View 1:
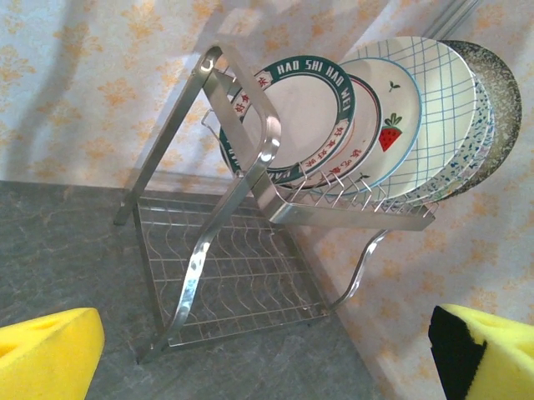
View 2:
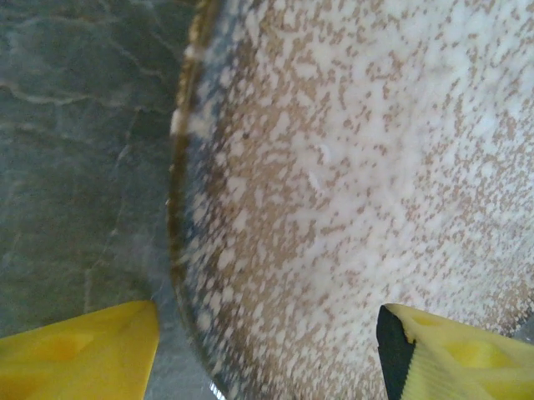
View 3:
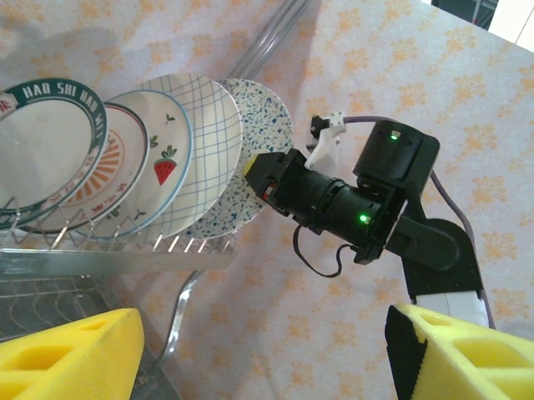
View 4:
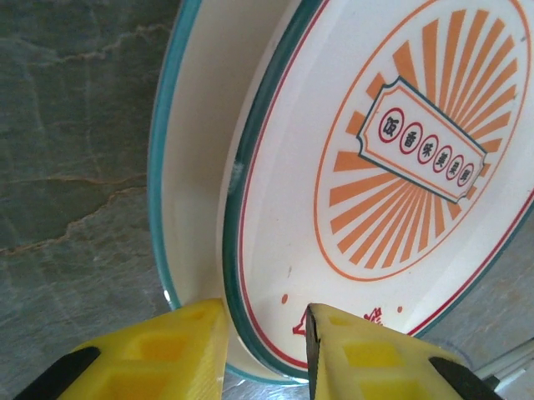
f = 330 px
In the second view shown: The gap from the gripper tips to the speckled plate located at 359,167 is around 5 centimeters.
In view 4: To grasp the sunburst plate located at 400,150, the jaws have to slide right.
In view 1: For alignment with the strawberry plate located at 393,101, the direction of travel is right.
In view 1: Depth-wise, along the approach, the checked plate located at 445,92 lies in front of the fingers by 37 centimeters.
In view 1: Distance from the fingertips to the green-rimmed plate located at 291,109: 35 centimeters.
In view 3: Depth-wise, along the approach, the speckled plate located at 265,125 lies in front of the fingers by 39 centimeters.
